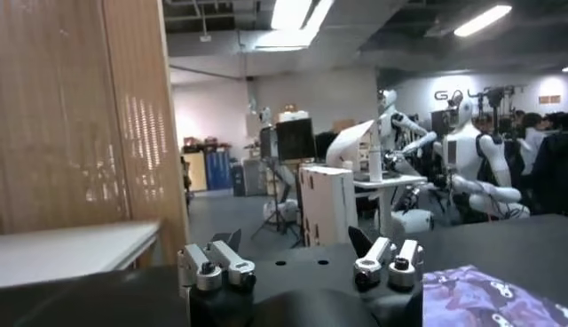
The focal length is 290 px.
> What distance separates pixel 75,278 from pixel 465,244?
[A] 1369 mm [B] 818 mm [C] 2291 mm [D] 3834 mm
[B] 818 mm
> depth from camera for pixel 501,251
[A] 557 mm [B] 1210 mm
[A] 557 mm
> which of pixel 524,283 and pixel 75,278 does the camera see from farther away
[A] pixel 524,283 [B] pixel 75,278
[B] pixel 75,278
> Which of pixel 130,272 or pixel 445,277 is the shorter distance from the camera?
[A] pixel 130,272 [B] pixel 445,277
[B] pixel 445,277
